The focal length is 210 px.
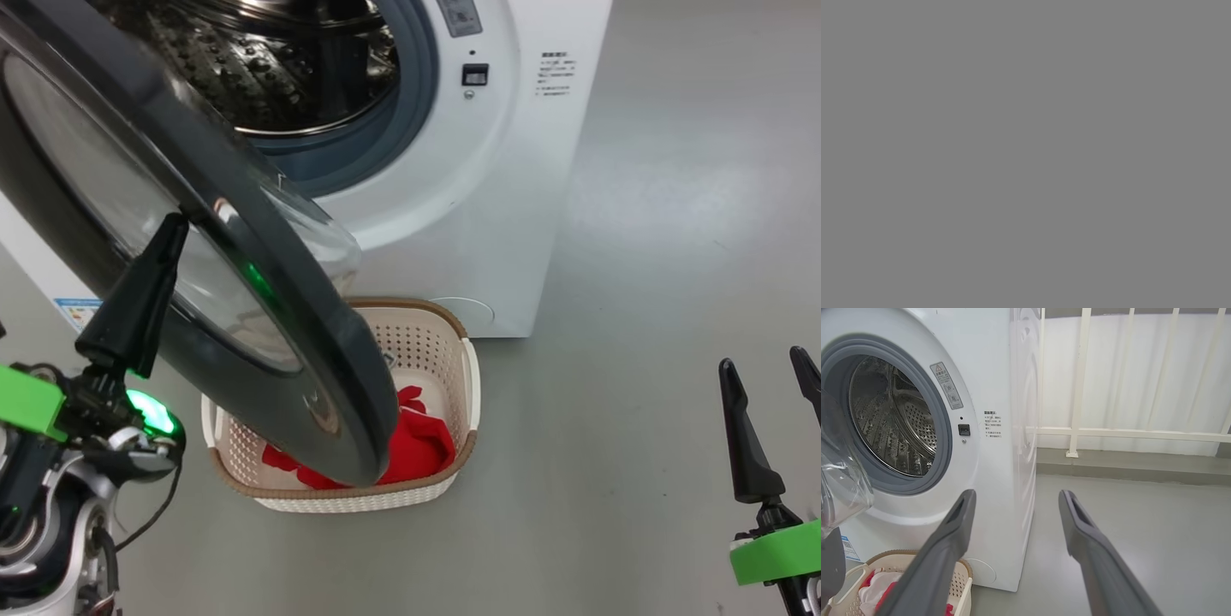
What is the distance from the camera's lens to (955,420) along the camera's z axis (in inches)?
15.59

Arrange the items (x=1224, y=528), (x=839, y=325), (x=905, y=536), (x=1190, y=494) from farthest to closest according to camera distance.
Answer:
(x=1190, y=494)
(x=1224, y=528)
(x=905, y=536)
(x=839, y=325)

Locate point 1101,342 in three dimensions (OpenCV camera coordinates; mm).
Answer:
(405, -645, 1208)

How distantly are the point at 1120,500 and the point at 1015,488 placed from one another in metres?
0.77

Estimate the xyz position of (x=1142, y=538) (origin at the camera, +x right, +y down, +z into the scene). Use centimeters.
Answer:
(43.0, 28.4, 78.6)

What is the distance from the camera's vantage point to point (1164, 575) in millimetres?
635

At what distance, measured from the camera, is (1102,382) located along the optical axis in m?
1.28

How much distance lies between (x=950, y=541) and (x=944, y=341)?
1.154 ft

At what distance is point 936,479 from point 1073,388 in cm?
105.9

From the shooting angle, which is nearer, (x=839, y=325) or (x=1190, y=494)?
(x=839, y=325)

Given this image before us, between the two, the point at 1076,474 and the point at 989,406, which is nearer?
the point at 989,406

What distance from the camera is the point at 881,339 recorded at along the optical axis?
0.36m

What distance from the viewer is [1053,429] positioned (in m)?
1.30

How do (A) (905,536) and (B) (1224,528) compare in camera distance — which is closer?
(A) (905,536)

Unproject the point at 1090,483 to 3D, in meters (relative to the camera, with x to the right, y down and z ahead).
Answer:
(0.348, 0.118, 1.177)

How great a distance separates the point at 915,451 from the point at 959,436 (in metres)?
0.48

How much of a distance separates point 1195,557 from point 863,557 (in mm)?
1086

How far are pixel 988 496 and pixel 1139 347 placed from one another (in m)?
1.22

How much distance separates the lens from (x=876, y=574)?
18.71 inches

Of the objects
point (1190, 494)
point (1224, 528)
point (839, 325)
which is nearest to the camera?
point (839, 325)

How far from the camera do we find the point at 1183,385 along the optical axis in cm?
121.0

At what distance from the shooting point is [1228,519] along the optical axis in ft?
2.91

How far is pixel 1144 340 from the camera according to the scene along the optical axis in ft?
3.85
